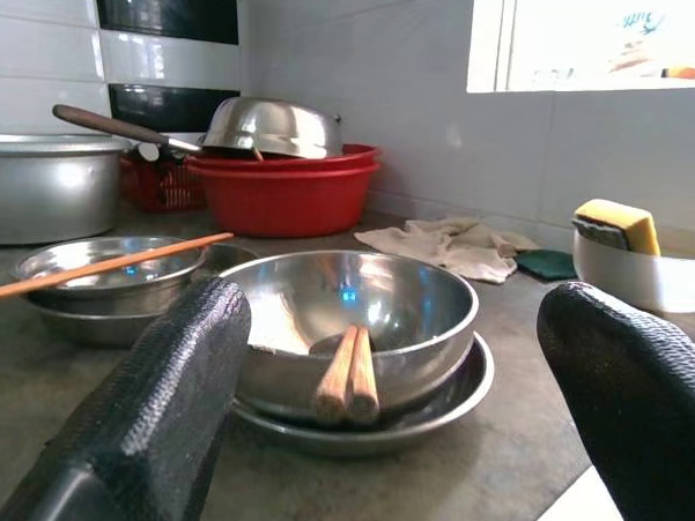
Depth comparison of the surface at column 437, row 512 and the shallow plate near column 446, row 402: the farther is the shallow plate near column 446, row 402.
Between the surface at column 172, row 6 and the surface at column 466, row 297, the one closer to the camera is the surface at column 466, row 297.
A straight line from the shallow plate near column 446, row 402 to the surface at column 330, row 306 would be 0.100 m long.
Between the surface at column 287, row 460 and the surface at column 330, row 306, the one lying at greater depth is the surface at column 330, row 306.
Weighing the surface at column 238, row 482 against the surface at column 497, row 220 for camera distance, the nearer is the surface at column 238, row 482.
